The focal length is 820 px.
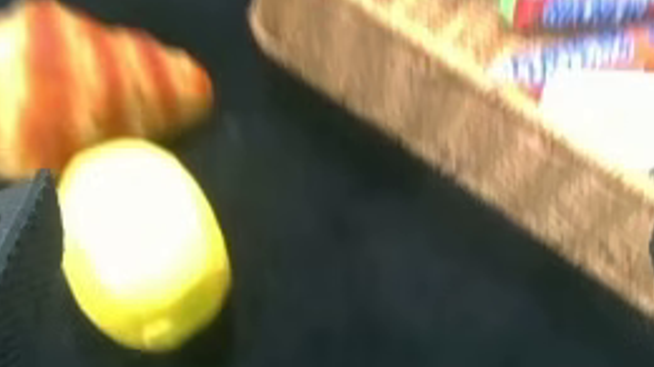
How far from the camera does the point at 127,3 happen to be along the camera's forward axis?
413 millimetres

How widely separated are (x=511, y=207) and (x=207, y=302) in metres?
0.148

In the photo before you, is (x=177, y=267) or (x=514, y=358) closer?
(x=177, y=267)

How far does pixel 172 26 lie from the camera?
408mm

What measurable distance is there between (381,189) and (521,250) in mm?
68

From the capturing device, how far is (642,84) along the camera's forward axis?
13.31 inches

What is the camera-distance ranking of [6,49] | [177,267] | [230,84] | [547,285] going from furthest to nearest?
[230,84]
[547,285]
[6,49]
[177,267]

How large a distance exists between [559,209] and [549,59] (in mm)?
72

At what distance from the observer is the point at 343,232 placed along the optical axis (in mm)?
359

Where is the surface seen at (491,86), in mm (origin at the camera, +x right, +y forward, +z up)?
(64, 324, 37)

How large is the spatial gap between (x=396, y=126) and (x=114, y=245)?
0.150 m

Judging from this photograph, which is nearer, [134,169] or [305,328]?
[134,169]

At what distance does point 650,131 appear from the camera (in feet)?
1.053

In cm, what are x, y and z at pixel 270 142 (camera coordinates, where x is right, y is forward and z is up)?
(-2.6, 37.9, 1.9)

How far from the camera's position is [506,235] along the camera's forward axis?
1.208 feet

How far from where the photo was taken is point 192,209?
30.0cm

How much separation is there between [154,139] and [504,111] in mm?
154

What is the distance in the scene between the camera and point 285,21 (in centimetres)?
38.1

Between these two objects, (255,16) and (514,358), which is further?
(255,16)

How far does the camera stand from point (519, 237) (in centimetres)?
36.8

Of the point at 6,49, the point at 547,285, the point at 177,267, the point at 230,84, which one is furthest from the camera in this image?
the point at 230,84

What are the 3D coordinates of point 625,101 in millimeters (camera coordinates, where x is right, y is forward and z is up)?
(118, 333, 32)

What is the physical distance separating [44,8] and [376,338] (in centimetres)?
19.6
